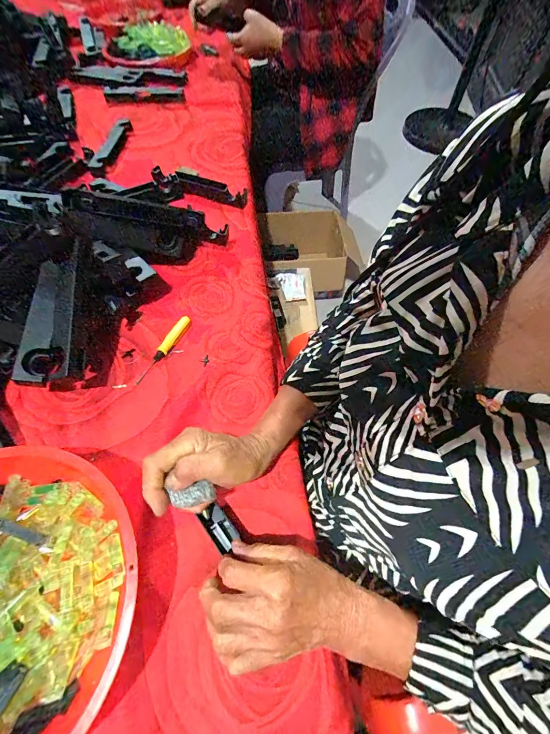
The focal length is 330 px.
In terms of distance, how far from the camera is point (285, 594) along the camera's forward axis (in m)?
0.247

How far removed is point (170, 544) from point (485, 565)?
0.284 metres

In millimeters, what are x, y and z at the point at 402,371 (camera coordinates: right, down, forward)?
(90, 3, 232)

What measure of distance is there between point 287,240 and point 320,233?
177 mm

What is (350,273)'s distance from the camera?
3.824ft

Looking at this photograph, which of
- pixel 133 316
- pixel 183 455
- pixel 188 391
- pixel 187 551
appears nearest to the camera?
pixel 183 455

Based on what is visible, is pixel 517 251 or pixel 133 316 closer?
pixel 517 251

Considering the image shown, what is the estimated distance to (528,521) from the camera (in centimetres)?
16.2

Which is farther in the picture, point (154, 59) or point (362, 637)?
point (154, 59)

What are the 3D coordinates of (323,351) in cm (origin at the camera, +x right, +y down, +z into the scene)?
(5.6, -1.8, 38.1)

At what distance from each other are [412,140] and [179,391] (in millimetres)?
1980

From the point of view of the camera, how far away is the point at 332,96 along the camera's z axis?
92.6 cm

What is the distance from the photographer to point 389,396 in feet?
0.804

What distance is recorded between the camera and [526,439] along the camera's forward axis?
158 millimetres

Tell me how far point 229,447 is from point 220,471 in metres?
0.022

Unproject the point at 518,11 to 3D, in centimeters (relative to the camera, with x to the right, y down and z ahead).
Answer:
(113.6, -166.0, 154.6)

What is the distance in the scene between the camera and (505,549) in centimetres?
17.2

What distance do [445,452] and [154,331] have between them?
1.397ft

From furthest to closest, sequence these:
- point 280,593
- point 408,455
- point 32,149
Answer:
1. point 32,149
2. point 280,593
3. point 408,455

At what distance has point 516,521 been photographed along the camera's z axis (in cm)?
16.6

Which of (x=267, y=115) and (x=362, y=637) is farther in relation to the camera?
(x=267, y=115)

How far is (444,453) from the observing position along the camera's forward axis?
19.6cm
